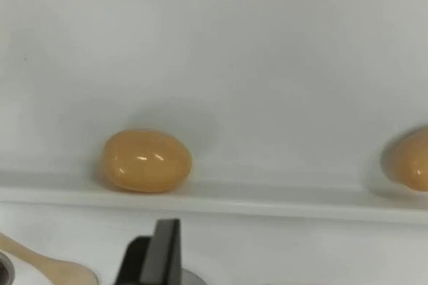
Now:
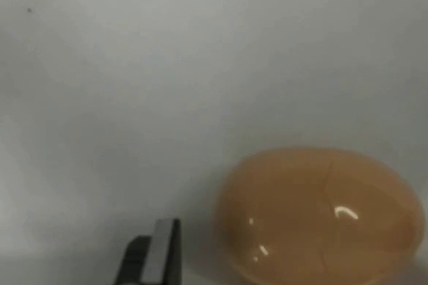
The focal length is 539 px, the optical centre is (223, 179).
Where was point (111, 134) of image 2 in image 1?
[62, 117]
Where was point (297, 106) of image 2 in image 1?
[149, 111]
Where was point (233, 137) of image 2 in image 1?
[119, 123]
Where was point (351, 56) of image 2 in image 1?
[172, 91]
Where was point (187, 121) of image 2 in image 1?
[98, 114]
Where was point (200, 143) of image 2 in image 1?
[103, 124]
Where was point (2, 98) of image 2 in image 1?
[10, 96]
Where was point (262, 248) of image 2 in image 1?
[123, 170]
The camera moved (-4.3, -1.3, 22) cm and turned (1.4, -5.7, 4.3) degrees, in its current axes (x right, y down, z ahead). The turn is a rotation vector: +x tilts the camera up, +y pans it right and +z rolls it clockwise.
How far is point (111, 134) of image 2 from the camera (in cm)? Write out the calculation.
Same point in image 1: (62, 117)
Lens distortion: small
With the camera's turn undone = (62, 117) rotated by (-1.4, 5.7, -4.3) degrees = (116, 142)
Shift in y = 142 - 134 = 8 px, too small to triangulate
Depth by eye: about 18.3 cm
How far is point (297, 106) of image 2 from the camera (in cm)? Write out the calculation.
Same point in image 1: (149, 111)
Lens distortion: small
With the camera's turn undone = (149, 111) rotated by (-1.4, 5.7, -4.3) degrees = (199, 129)
Shift in x = 199 - 297 = -98 px
Pixels from centre = 199 - 223 = -24 px
Depth = (focal length * move right - pixels from centre * move ahead) / shift = (539 * (-4.3) - (-24) * 22) / (-98) = (-2317.7 - (-528)) / (-98) = -1789.7 / (-98) = 18.3 cm
